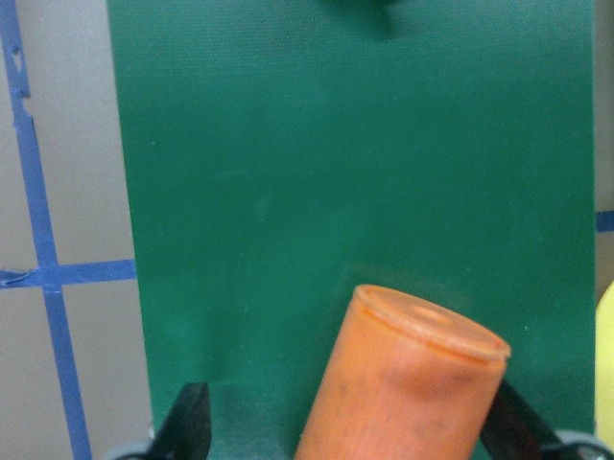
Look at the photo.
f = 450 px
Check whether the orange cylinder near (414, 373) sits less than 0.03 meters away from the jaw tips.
No.
